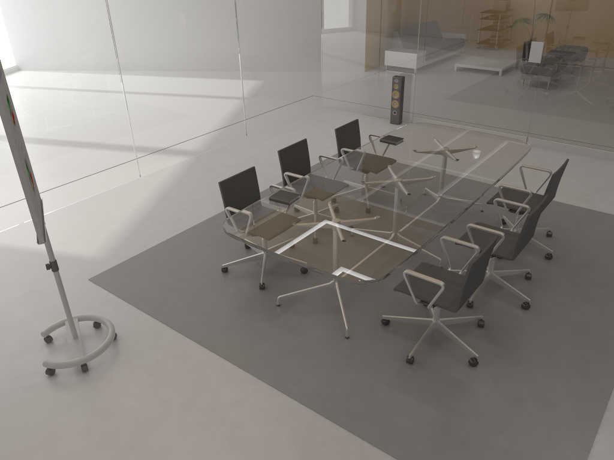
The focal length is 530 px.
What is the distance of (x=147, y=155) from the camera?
649 cm

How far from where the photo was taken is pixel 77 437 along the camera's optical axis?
10.1 feet

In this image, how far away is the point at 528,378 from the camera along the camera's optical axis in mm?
3389

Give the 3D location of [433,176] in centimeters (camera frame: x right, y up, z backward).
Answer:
(106, 44, -446)

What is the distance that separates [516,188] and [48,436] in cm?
381

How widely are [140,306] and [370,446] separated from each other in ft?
7.02

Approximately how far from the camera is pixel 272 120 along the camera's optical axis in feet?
26.7

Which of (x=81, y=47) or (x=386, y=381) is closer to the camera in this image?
(x=386, y=381)

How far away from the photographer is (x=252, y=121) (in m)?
7.79

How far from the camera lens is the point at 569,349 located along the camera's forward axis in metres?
3.61

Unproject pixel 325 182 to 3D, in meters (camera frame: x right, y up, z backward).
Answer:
(0.15, 0.40, -4.41)

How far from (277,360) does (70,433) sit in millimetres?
1317

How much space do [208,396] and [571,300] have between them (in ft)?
9.22

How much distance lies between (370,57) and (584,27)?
2.97m

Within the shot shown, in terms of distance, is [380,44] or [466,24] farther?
[380,44]

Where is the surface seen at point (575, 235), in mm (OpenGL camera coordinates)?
(2514, -53, -4970)

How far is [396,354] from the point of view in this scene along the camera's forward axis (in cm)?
361

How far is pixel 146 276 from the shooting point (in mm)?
4546

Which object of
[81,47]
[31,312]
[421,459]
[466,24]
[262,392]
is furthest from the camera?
[466,24]

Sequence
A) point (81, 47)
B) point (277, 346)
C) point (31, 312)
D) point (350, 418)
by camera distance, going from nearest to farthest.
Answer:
point (350, 418) < point (277, 346) < point (31, 312) < point (81, 47)

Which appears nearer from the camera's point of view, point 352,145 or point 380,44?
point 352,145

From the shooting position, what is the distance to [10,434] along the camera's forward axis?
3106 mm

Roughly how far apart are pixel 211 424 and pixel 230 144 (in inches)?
195
